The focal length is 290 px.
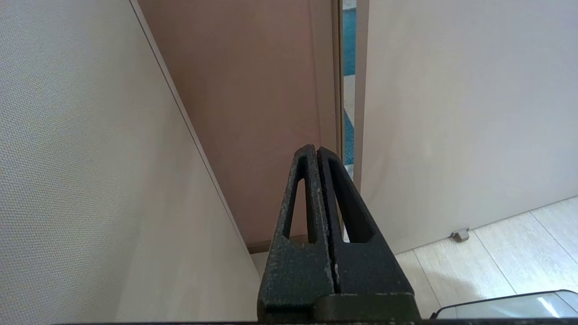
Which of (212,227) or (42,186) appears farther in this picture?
(212,227)

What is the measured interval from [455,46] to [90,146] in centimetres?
50.0

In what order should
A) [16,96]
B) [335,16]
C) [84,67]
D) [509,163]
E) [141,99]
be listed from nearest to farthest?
[16,96]
[84,67]
[141,99]
[335,16]
[509,163]

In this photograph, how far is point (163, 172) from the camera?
0.379 meters

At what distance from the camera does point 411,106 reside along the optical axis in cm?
51.2

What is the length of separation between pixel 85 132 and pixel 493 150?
0.724 m

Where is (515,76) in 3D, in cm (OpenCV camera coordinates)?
(39.4, -15.3, 50.4)

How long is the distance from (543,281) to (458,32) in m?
0.707

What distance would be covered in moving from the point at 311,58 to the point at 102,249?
1.597 feet

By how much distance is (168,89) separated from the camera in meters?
0.446

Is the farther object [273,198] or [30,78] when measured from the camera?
[273,198]

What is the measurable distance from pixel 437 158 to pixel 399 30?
304 millimetres

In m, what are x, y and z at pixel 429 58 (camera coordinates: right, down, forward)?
(0.220, -0.166, 0.455)

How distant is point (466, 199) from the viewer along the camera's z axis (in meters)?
0.736

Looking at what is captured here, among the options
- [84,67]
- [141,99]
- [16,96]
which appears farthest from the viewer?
[141,99]

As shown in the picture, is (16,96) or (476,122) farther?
(476,122)

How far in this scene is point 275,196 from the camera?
33.36 inches

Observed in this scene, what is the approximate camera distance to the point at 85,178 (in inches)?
9.49

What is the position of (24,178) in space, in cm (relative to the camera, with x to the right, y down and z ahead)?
(-17.2, 0.9, 19.0)

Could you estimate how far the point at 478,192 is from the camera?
72.5cm

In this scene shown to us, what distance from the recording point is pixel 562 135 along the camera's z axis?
2.100 feet

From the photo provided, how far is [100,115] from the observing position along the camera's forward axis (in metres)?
0.276

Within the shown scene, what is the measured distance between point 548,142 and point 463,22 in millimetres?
425
